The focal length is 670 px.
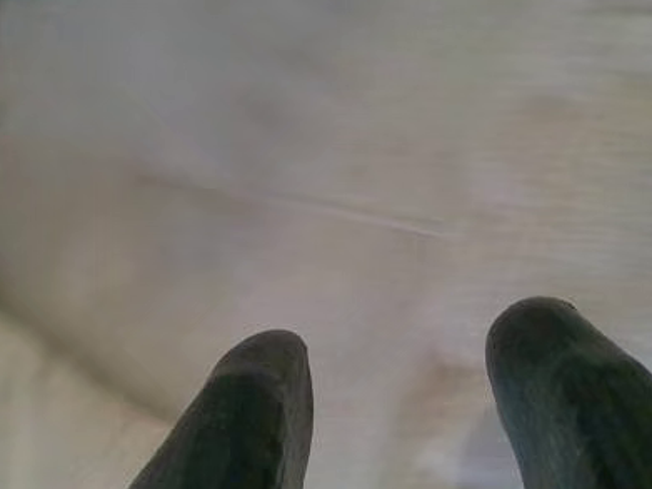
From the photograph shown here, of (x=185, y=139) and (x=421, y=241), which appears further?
(x=185, y=139)

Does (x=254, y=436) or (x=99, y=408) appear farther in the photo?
(x=99, y=408)

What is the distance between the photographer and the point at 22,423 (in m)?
0.407

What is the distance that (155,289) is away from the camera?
0.444m

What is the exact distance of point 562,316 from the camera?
9.2 cm

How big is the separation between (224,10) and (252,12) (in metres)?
0.026

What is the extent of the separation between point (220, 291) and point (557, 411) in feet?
1.121

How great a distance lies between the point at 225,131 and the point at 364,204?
4.66 inches

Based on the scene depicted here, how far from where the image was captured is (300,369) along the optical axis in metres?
0.093

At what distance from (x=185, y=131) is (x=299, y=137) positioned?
10.1 cm

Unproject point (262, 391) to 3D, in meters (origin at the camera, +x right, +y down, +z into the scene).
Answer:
(-0.007, 0.017, 0.076)

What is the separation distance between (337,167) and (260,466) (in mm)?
292

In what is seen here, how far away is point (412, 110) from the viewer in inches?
12.61

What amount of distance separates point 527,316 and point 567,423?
0.086ft

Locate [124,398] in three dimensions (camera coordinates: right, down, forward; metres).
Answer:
(-0.129, 0.098, 0.426)

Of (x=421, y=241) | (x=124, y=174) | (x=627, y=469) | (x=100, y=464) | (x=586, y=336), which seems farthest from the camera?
(x=124, y=174)

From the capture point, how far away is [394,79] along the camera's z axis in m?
0.329

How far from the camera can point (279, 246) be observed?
376mm

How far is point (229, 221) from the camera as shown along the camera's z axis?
1.325 ft

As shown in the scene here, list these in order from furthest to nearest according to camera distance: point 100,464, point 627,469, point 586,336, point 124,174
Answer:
point 124,174 → point 100,464 → point 586,336 → point 627,469

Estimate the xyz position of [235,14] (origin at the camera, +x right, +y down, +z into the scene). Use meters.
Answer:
(-0.054, -0.138, 0.409)

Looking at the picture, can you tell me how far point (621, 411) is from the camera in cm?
6.8

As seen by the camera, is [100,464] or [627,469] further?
[100,464]
